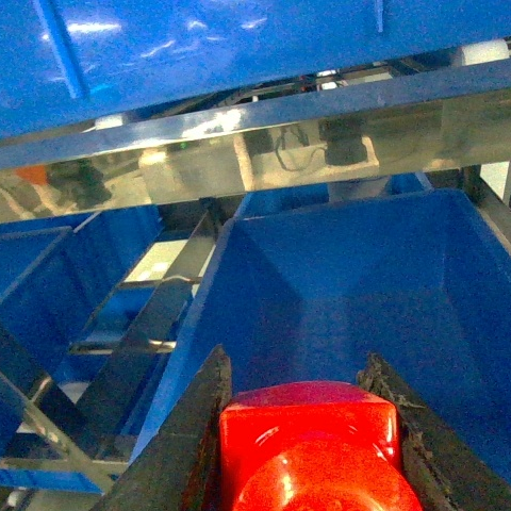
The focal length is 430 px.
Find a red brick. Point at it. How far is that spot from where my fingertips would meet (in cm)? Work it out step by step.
Where the fingertips would meet: pixel (291, 358), depth ≈ 10.1 cm
Red brick: pixel (312, 443), depth ≈ 6.6 cm
Forward = object depth − fingertip depth = 6.6 − 10.1 = -3.5 cm
Right of the fingertips ≈ 0.0 cm
Down from the fingertips ≈ 0.6 cm
Straight-line distance = √(forward² + right² + down²) = √((-3.5)² + 0.0² + 0.6²) = 3.6 cm
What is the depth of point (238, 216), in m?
0.685
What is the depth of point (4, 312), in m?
0.602
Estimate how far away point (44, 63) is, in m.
0.269
